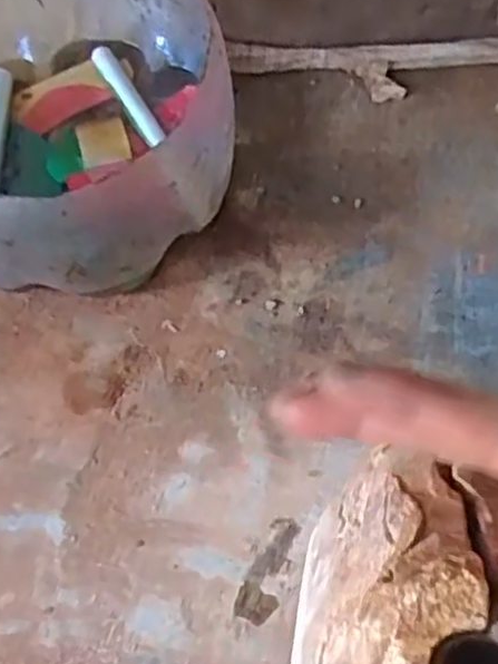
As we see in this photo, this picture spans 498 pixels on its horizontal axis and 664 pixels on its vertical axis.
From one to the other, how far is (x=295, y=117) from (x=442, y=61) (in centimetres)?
12.9

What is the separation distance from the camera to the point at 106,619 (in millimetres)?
441

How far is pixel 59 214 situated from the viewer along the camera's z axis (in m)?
0.444

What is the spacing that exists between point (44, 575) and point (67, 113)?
35.0 cm

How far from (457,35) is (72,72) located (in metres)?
0.310

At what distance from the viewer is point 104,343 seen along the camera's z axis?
0.540m

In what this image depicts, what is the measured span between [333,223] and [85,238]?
0.647 ft

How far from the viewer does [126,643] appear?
43.2cm

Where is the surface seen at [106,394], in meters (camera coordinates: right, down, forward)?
(-0.099, 0.047, 0.518)

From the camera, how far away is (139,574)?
45.3 cm

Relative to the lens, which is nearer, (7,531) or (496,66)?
(7,531)

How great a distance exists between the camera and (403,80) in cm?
62.8

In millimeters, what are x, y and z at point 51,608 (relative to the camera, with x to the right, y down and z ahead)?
(-124, 175, 447)

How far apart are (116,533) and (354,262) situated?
259mm

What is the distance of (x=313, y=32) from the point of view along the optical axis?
639 mm

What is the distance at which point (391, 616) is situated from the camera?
0.181 meters

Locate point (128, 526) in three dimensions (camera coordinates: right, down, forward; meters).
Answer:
(-0.079, 0.129, 0.470)

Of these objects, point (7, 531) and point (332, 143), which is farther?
point (332, 143)

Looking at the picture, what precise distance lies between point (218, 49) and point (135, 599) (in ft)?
1.143

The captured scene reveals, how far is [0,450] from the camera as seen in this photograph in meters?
0.503
